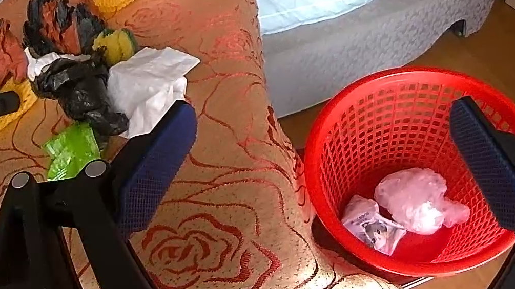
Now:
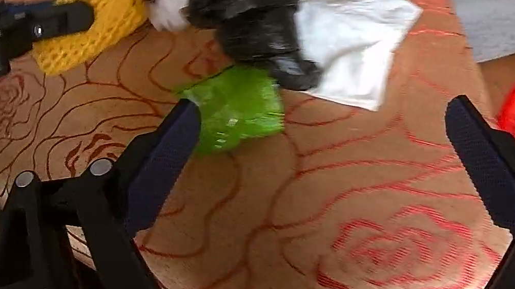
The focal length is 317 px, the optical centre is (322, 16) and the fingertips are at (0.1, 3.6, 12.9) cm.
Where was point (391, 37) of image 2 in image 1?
[168, 86]
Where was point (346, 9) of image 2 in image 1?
[137, 71]
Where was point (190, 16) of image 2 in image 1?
[36, 91]
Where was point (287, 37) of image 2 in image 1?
[92, 97]
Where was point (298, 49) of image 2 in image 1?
[108, 105]
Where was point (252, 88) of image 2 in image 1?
[82, 137]
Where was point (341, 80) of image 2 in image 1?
[139, 123]
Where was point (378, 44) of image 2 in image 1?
[158, 94]
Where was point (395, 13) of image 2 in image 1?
[175, 67]
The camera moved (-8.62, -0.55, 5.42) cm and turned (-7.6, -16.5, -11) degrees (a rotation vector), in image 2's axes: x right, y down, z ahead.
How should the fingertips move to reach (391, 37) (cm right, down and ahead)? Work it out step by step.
Same point in image 1: (168, 86)
Lens distortion: too large to triangulate
Depth: about 16.0 cm
Right of the camera = (x - centre x) * depth / focal length = (391 - 322) * 16.0 / 317 = 3.5 cm
Down from the camera = (y - centre y) * depth / focal length = (37 - 16) * 16.0 / 317 = 1.1 cm
From the fingertips = (right, down, depth) - fingertips = (3.5, 1.1, 16.0) - (0.1, 3.6, 12.9) = (3.4, -2.5, 3.1) cm
Would closing now pinch that exact spot? no
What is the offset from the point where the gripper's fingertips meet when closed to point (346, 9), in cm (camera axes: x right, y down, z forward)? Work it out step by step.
Same point in image 1: (137, 71)
Lens distortion: too large to triangulate
Depth: about 17.4 cm
Right of the camera = (x - centre x) * depth / focal length = (346 - 322) * 17.4 / 317 = 1.3 cm
Down from the camera = (y - centre y) * depth / focal length = (9 - 16) * 17.4 / 317 = -0.4 cm
From the fingertips = (right, down, depth) - fingertips = (1.3, -0.4, 17.4) - (0.1, 3.6, 12.9) = (1.2, -4.0, 4.5) cm
Would closing now pinch that exact spot? no
